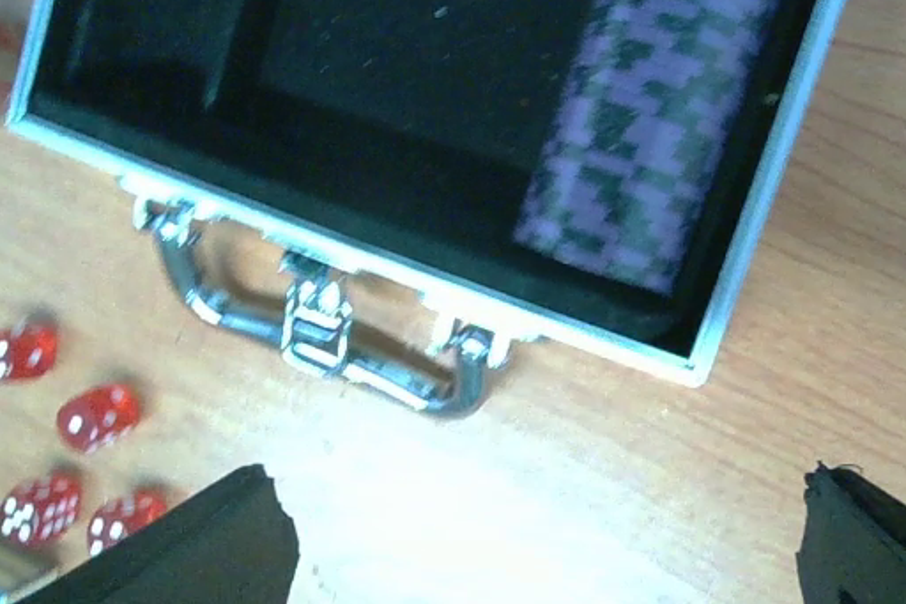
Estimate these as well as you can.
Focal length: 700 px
> to reach the dice do the jaws go right?
no
> Tell me the distance between the camera and the dice.
around 0.216m
